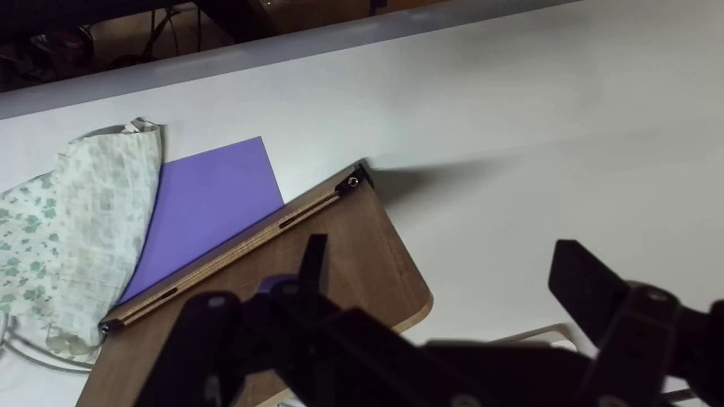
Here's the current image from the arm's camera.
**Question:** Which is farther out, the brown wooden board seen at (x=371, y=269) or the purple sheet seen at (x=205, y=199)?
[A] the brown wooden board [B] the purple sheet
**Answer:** [B] the purple sheet

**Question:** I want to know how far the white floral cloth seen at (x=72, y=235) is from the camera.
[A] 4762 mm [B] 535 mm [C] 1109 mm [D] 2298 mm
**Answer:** [B] 535 mm

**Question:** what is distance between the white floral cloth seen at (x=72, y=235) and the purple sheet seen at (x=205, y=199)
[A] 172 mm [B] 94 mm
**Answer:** [A] 172 mm

